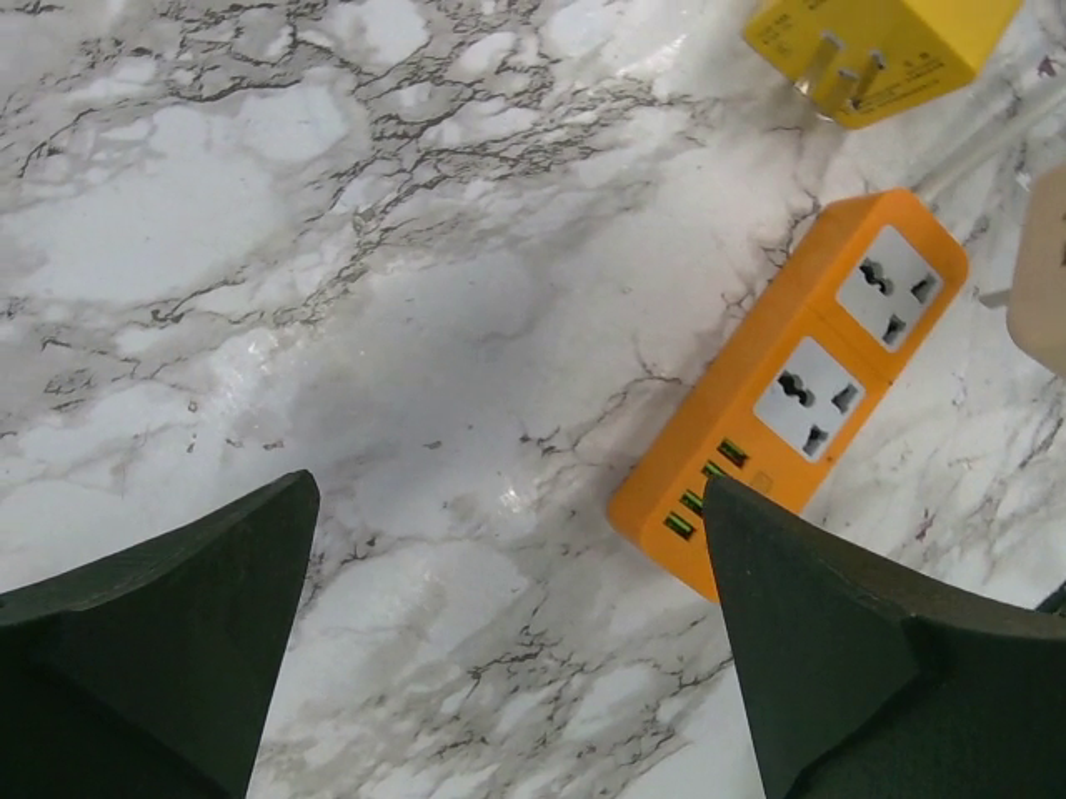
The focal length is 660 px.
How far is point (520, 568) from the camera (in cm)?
24.8
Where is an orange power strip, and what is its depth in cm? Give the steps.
Position in the image: (826, 340)
Edge pixels: (662, 564), (923, 209)
Size in pixels = sqrt((923 - 662)**2 + (564 - 209)**2) = 441 px
True size ~ 15.6 cm
Distance from the camera = focal length * true size / size in pixels = 660 * 15.6 / 441 = 23.3 cm
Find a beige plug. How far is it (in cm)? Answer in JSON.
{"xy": [1038, 295], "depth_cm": 16.3}
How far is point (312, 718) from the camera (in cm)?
23.8
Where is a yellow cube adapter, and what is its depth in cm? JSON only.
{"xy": [871, 59], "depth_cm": 21.1}
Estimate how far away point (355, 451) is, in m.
0.229
